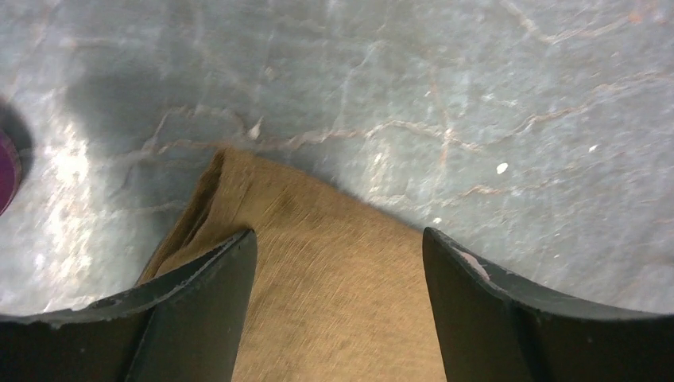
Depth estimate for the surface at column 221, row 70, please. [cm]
Around 12.3 cm.
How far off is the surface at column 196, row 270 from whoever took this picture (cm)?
It's roughly 9.5 cm from the lens.
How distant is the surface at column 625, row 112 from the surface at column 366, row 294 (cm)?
About 24.1 cm.
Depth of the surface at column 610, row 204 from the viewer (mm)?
I'd estimate 306 mm.
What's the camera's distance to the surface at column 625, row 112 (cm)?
I'd say 25.8 cm.
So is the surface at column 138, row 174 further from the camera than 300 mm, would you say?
no
